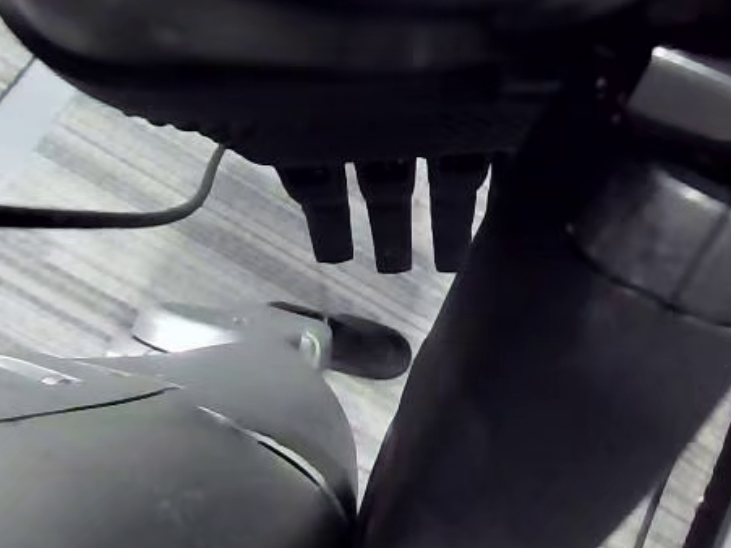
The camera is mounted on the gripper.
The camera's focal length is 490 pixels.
Comparing pixel (294, 274) with pixel (465, 540), the nearer to the camera is pixel (465, 540).
In terms of distance to the camera, between pixel (529, 112) and pixel (81, 271) the larger belongs to pixel (81, 271).
The camera sees pixel (140, 81) at a depth of 6.1 centimetres.
Looking through the camera, pixel (182, 466) is about 10.3 centimetres away.
